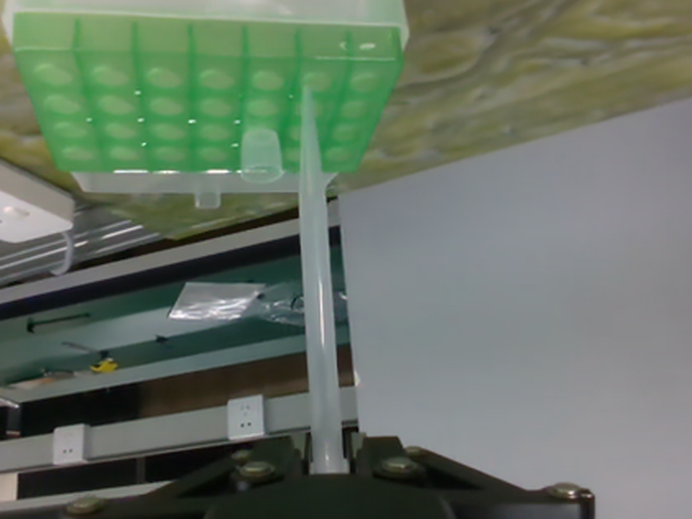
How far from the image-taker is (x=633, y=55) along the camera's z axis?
1.646 ft

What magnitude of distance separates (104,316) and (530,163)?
33.42 inches

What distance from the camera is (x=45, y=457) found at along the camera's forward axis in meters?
1.933

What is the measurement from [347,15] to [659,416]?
0.551 metres

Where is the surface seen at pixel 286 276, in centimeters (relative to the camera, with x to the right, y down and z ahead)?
(-9.6, 2.8, 120.3)

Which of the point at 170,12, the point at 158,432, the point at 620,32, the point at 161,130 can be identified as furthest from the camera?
the point at 158,432

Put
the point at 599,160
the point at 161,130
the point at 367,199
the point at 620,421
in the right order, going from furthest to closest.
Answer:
1. the point at 367,199
2. the point at 599,160
3. the point at 620,421
4. the point at 161,130

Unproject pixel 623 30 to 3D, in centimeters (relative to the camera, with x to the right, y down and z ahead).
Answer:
(17.7, -14.6, 47.3)

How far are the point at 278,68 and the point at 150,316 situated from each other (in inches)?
45.51

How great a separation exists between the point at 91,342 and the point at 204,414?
404 mm

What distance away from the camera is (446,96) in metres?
0.528

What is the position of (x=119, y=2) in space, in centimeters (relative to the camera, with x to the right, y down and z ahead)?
(-6.9, -7.8, 22.5)

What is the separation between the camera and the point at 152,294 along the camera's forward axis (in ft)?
4.049

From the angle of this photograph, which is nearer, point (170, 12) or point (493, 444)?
point (170, 12)

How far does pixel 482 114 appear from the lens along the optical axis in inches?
22.01

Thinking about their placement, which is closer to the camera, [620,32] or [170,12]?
[170,12]

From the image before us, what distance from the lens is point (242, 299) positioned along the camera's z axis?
128.9 centimetres

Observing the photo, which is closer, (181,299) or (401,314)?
(401,314)

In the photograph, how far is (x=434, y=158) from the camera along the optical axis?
622mm

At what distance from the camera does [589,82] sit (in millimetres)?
529

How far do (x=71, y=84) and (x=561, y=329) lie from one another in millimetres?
573

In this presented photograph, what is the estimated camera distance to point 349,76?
9.76 inches

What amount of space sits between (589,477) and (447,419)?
0.448ft
